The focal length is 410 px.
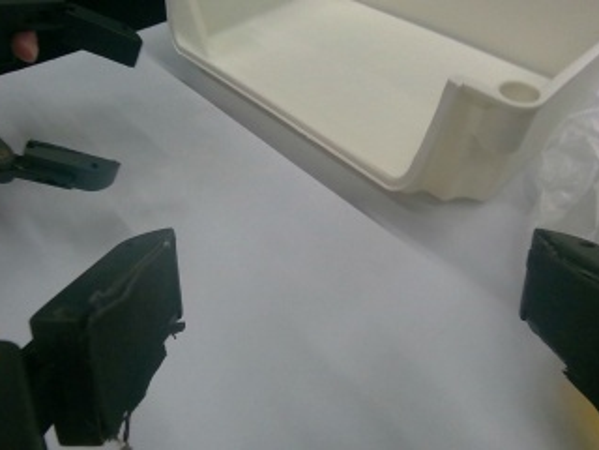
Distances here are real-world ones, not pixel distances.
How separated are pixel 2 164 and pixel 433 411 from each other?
211mm

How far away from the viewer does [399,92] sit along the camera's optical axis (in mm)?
297

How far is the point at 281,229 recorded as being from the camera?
22.6cm

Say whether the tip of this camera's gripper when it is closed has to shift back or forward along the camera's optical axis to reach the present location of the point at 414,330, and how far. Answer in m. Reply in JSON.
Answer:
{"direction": "forward", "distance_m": 0.074}

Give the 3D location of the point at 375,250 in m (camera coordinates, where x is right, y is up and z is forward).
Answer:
(0.040, -0.013, 0.214)

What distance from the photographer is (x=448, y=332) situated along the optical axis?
18.4 cm

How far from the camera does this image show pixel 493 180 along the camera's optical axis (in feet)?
0.68

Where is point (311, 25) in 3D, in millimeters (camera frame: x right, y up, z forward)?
(11, 180, 365)

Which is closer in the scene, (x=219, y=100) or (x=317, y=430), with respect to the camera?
(x=317, y=430)

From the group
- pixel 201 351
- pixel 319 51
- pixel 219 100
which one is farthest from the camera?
pixel 319 51

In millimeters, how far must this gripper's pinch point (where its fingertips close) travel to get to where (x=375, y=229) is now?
114

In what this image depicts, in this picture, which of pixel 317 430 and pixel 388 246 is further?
pixel 388 246

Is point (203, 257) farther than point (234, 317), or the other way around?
point (203, 257)

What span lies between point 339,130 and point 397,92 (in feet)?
0.20

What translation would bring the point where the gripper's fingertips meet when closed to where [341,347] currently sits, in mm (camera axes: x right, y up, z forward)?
(6, -49, 71)

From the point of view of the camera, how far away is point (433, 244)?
0.703 feet

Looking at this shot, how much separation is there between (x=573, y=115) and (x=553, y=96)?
4.07 inches

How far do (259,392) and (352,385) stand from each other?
0.131ft

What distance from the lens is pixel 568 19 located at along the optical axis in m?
0.27

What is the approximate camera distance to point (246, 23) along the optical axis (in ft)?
1.21

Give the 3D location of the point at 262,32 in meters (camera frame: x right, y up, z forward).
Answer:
(-0.032, 0.169, 0.359)

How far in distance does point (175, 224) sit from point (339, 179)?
0.10 meters

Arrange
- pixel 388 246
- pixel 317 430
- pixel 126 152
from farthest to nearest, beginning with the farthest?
1. pixel 126 152
2. pixel 388 246
3. pixel 317 430

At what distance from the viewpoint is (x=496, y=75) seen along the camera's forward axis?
0.31 m

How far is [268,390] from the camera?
173 mm

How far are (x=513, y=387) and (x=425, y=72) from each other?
23.7 centimetres

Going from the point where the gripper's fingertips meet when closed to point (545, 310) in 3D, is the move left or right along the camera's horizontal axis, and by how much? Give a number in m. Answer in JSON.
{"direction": "right", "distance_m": 0.038}
